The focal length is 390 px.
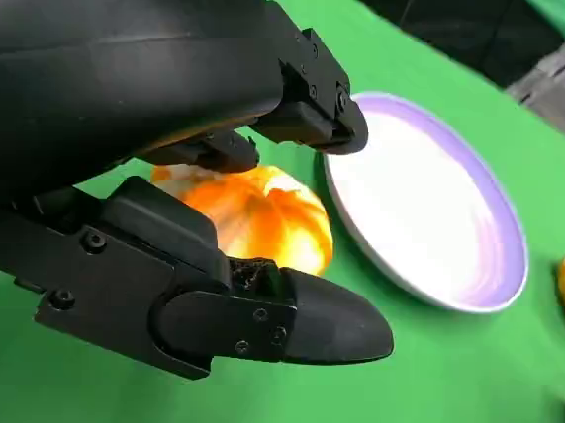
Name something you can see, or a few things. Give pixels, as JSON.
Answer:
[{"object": "bread", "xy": [255, 216]}]

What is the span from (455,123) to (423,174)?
0.135 meters

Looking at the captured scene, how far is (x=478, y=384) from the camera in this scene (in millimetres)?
247

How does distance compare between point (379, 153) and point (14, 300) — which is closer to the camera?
point (14, 300)

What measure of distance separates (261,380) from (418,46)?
0.475 metres

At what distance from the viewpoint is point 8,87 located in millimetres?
53

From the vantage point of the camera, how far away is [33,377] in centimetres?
14.9

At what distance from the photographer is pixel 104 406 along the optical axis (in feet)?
0.505

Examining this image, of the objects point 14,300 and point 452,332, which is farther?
point 452,332

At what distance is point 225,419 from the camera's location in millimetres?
171

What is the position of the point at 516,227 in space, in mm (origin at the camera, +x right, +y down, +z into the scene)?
(200, 14, 327)

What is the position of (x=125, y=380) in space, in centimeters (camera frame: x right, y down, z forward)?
(-6.5, 7.1, 16.2)

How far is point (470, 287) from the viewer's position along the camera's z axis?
290 millimetres

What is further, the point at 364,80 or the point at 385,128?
the point at 364,80

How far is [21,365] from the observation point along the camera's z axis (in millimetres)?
149

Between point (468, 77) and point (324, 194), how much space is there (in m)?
0.384

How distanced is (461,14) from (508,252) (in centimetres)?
77.3

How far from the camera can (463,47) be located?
3.055ft
